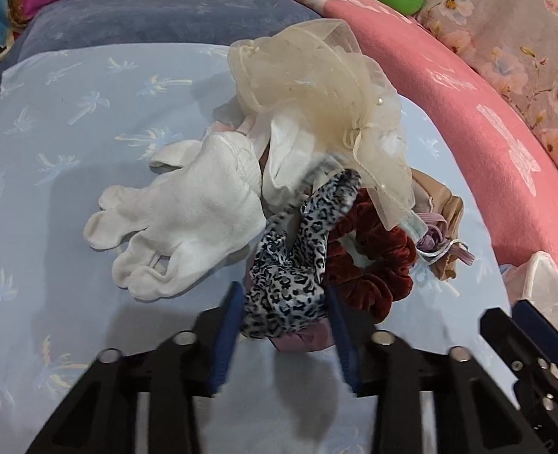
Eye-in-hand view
| larger camera distance the spot at <286, 111> or the spot at <295, 296> | spot at <286, 111> |
| more distant: the spot at <342, 227> or the spot at <300, 127> | spot at <300, 127> |
| the spot at <288, 322> range from camera (centimetres) | 11.7 |
